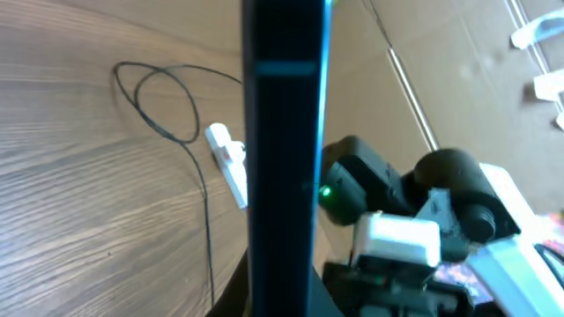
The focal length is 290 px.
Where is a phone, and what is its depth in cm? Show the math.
Location: (282, 132)
Opposite edges: (246, 158), (321, 158)
Size in the image = 321 - 246 = 75 px
Real size ≈ 1.3 cm
Distance = focal length · real size / size in the image = 290 · 1.3 / 75 = 5.0 cm
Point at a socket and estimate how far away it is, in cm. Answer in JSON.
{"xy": [227, 160], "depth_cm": 64.3}
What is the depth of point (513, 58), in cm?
75.5
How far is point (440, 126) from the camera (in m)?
0.843
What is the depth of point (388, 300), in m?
0.187
